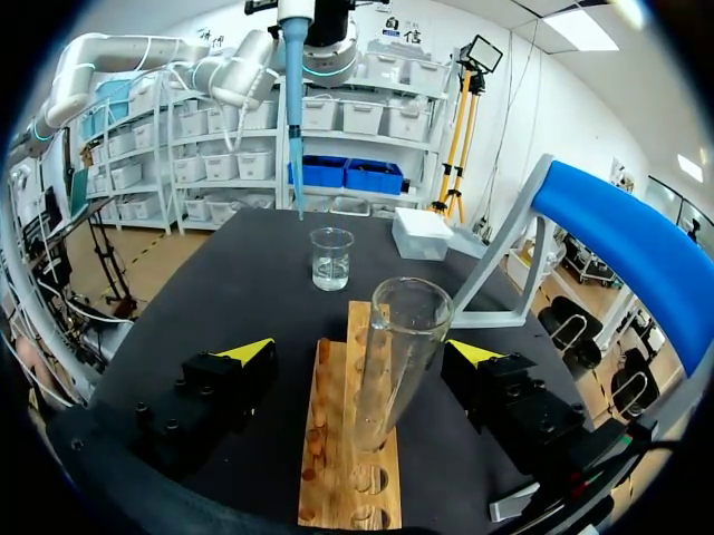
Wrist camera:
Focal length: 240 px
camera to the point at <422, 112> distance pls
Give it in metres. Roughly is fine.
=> Roughly 1.32 m.
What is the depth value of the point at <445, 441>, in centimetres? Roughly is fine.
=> Close to 18 cm.
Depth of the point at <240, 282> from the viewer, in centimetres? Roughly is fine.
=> 36 cm.
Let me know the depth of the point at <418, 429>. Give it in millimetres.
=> Depth: 192 mm.
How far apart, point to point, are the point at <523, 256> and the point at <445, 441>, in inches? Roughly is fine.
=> My estimate is 85 in.
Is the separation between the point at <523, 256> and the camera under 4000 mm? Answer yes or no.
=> yes
